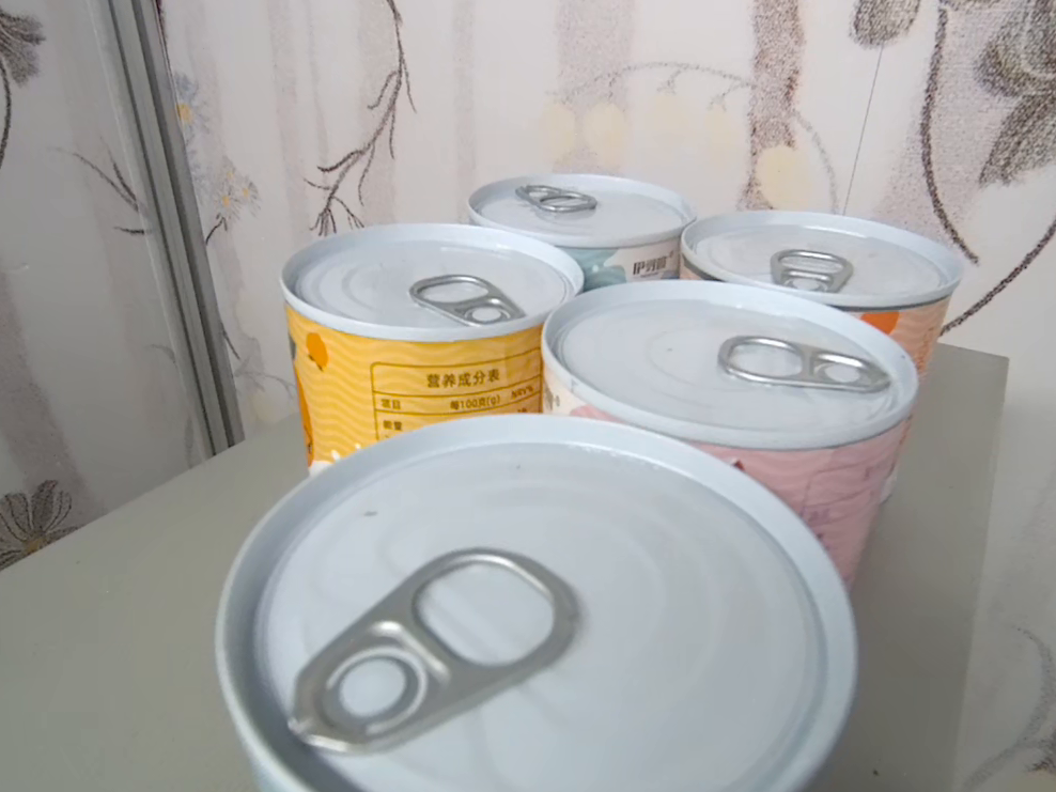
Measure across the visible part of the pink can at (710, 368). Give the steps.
Real span ~ 7.7 cm
Opposite edges: (585, 295), (893, 475)
Span in the image = sqrt((893 - 585)**2 + (475 - 295)**2) = 357 px
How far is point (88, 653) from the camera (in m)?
0.16
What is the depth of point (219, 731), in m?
0.14
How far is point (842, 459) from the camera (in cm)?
12.6
